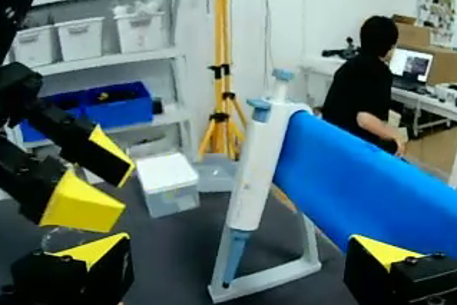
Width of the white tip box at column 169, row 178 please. 10.5 centimeters
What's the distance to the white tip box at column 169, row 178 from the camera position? 55.8 centimeters
